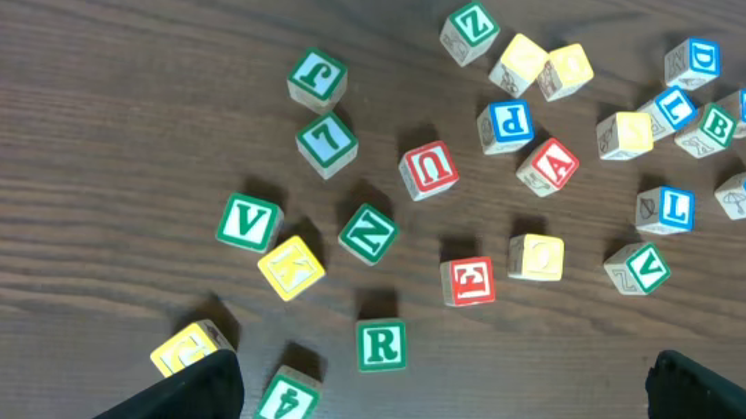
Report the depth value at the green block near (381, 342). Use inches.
11.1 in
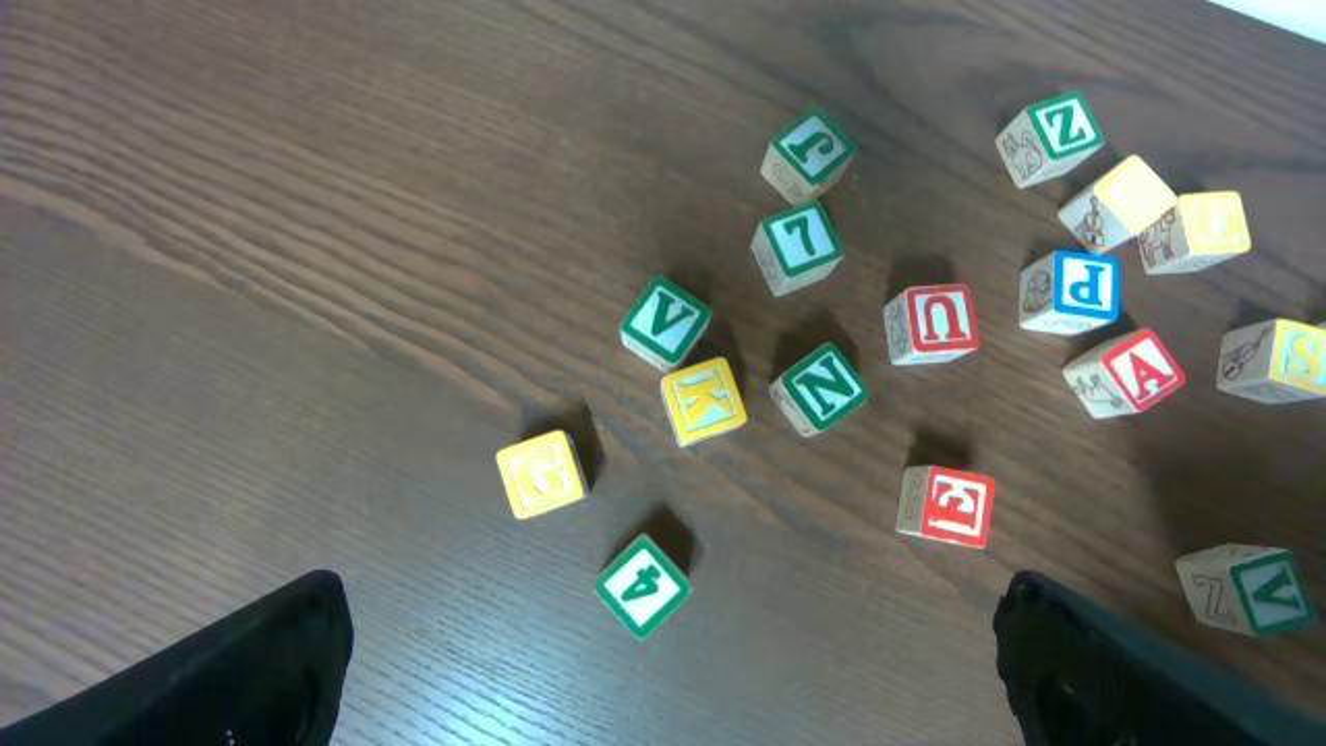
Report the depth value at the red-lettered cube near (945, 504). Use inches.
11.1 in
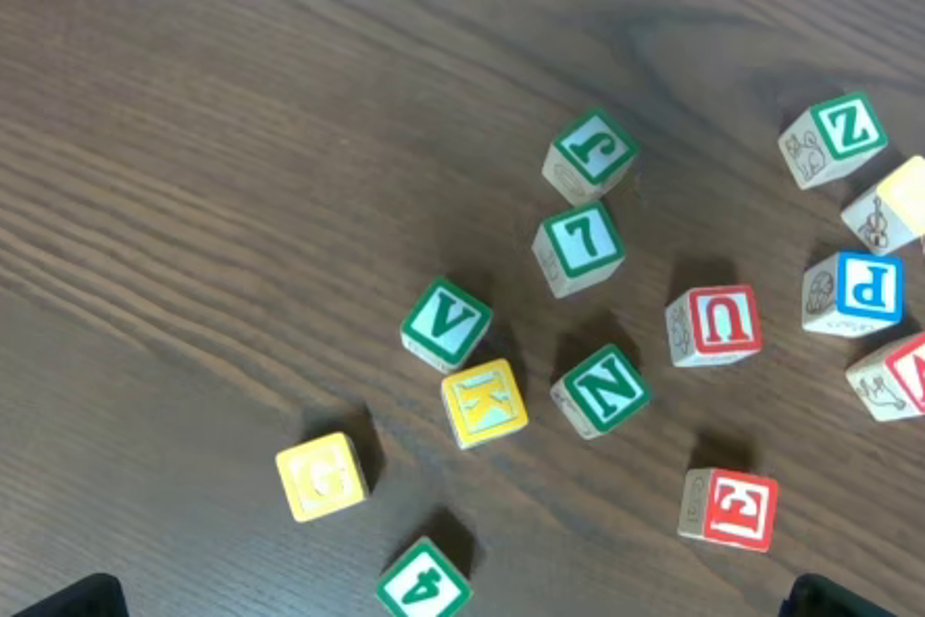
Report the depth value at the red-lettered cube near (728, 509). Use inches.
11.1 in
